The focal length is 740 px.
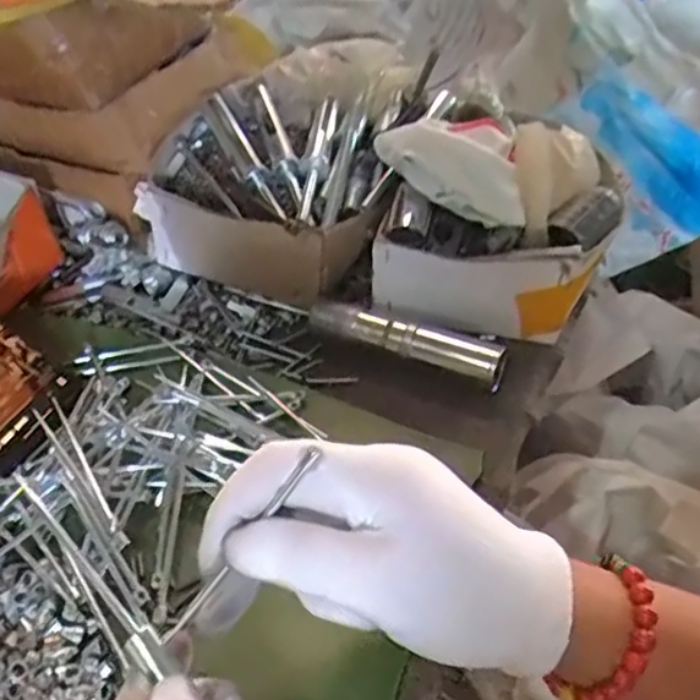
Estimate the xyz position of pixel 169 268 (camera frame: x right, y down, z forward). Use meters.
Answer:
(-0.123, -0.055, 0.502)

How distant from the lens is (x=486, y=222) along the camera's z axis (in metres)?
0.44

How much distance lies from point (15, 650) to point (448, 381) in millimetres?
260

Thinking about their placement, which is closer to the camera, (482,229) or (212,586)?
(212,586)

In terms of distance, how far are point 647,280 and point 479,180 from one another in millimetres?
715

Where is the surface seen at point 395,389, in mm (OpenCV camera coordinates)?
(28, 24, 446)

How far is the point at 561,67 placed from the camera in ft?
2.76

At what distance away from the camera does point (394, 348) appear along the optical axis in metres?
0.45

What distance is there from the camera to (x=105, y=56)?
461 millimetres

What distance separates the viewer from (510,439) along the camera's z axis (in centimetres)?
41.8

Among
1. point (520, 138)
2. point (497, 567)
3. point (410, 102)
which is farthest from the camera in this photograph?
point (410, 102)

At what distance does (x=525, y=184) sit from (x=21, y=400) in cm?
31.5

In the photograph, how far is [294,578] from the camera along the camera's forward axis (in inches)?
9.76

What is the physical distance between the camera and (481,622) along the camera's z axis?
0.25 m

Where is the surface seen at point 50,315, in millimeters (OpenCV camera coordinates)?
(-197, -23, 487)

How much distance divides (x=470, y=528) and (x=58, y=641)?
19.9 cm

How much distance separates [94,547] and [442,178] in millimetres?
273

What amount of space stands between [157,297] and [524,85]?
0.68m

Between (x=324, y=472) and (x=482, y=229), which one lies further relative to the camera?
(x=482, y=229)

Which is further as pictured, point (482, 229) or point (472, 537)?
point (482, 229)

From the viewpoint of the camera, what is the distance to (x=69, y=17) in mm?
432

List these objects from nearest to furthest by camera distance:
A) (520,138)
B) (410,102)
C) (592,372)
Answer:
(520,138) → (410,102) → (592,372)

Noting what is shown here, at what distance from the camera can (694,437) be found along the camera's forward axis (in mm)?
769
